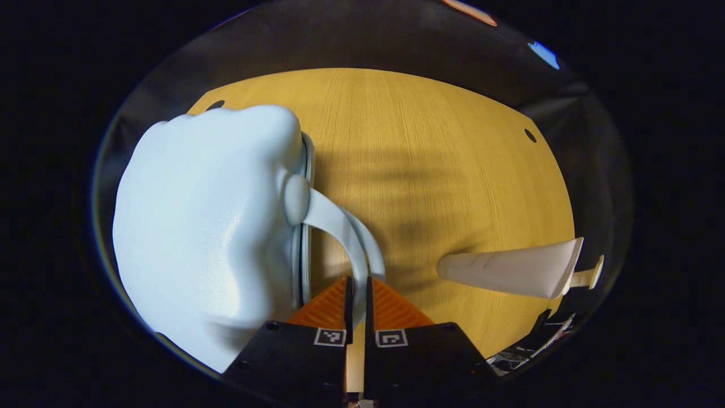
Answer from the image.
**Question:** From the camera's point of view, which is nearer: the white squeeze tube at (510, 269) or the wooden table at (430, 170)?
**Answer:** the white squeeze tube

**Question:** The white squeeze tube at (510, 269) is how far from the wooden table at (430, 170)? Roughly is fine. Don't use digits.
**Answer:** one hundred seventy millimetres

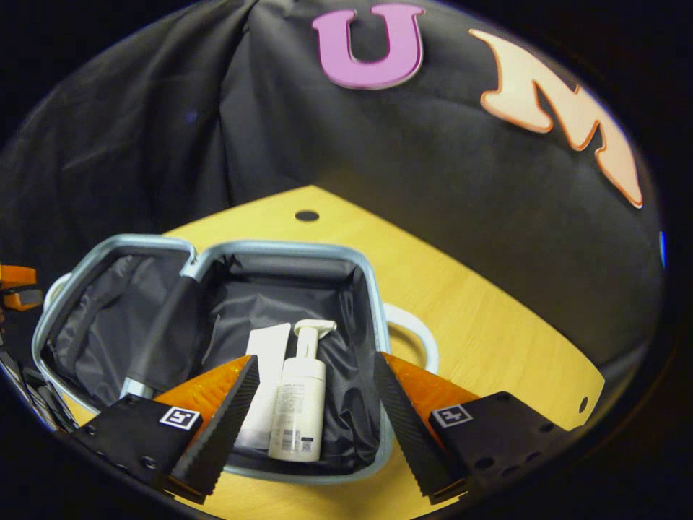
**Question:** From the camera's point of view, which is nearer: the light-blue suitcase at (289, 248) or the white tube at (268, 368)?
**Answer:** the white tube

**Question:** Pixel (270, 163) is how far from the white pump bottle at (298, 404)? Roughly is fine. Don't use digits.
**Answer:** seven hundred ninety-nine millimetres

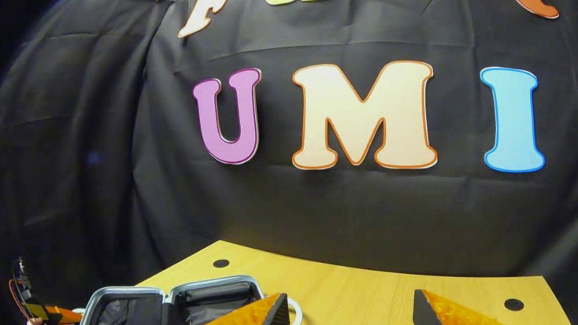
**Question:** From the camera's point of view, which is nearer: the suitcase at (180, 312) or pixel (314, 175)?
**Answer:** the suitcase at (180, 312)

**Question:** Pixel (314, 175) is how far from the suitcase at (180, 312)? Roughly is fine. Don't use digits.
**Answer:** five hundred forty-six millimetres

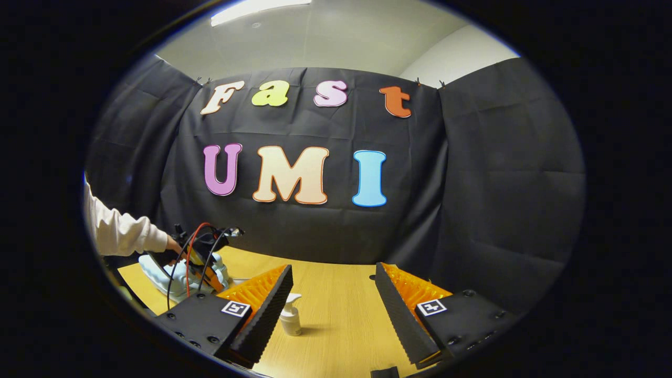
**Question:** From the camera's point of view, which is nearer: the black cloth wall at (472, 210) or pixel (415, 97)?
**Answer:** the black cloth wall at (472, 210)

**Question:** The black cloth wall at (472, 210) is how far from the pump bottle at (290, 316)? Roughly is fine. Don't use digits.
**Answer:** eight hundred fifty millimetres

